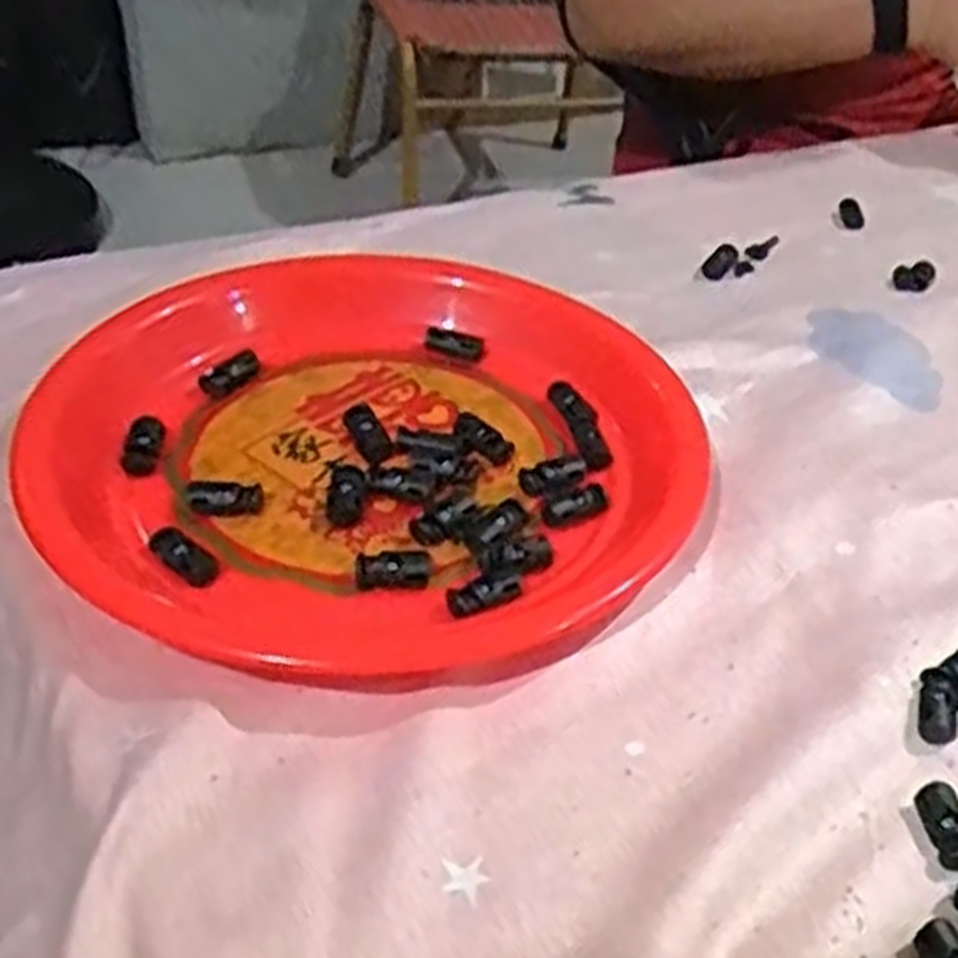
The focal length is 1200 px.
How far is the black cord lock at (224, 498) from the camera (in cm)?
46.3
